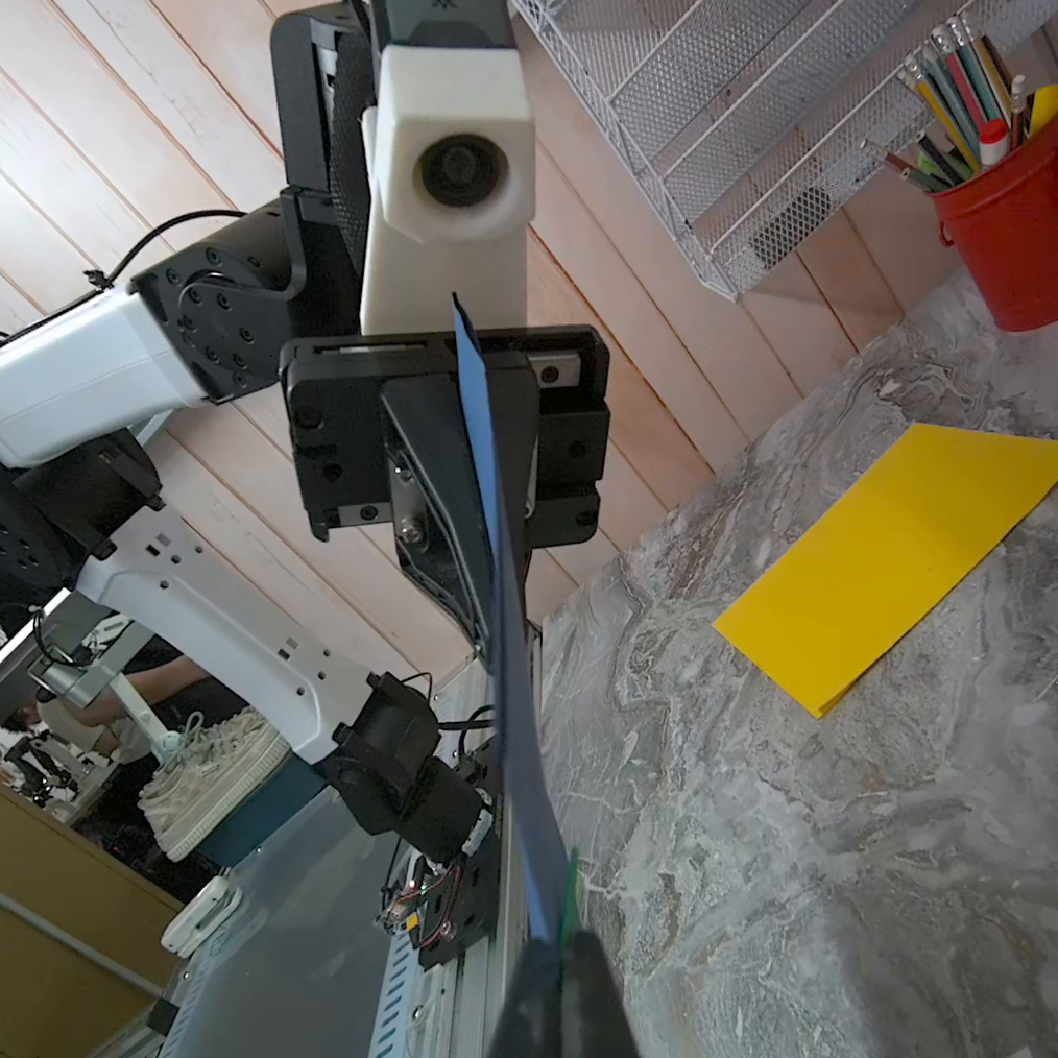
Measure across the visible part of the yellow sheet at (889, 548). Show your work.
Physical span: about 20.8 cm
Opposite edges: (766, 673), (1003, 435)
Span in the image = sqrt((1003 - 766)^2 + (673 - 435)^2) = 336 px
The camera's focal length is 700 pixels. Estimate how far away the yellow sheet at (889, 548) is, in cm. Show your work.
Distance = focal length * physical span / span in the image = 700 * 20.8 / 336 = 43.3 cm
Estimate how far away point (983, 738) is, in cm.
32.4
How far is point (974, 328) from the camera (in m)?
0.56
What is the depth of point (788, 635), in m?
0.47
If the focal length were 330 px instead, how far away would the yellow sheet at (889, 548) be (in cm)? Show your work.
Distance = focal length * physical span / span in the image = 330 * 20.8 / 336 = 20.4 cm
